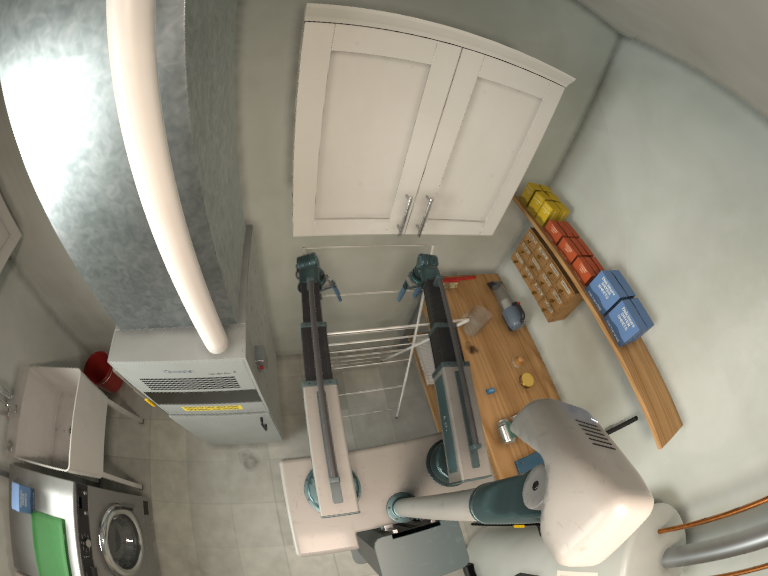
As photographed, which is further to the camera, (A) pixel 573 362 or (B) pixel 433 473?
(A) pixel 573 362

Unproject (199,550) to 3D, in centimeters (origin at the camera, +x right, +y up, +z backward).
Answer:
(-118.4, -168.4, -121.9)

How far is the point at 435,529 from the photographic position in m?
0.585

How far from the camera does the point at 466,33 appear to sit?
563 mm

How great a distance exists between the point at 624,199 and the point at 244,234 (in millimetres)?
1693

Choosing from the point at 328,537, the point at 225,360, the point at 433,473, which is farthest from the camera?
the point at 225,360

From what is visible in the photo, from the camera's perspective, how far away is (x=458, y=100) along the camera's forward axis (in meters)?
0.740

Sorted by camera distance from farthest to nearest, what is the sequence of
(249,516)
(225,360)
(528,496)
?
(249,516)
(225,360)
(528,496)

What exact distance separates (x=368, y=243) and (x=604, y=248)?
3.893 ft

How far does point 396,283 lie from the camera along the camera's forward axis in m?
1.902

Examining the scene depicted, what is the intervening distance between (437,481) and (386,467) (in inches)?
5.93

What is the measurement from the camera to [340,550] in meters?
0.575

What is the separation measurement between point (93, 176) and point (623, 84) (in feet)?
6.291

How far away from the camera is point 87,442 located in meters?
0.929

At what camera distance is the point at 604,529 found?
125mm

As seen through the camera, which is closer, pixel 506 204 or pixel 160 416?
pixel 506 204

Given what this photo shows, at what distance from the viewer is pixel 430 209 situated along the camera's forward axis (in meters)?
1.050

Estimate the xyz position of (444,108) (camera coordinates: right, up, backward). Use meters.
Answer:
(0.169, 0.502, -0.755)

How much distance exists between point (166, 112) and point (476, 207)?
1.019m

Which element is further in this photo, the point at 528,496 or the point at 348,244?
the point at 348,244

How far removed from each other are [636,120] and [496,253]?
1.191m

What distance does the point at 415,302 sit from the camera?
6.967ft

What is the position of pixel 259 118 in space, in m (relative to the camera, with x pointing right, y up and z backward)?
(-0.447, 0.609, -0.936)
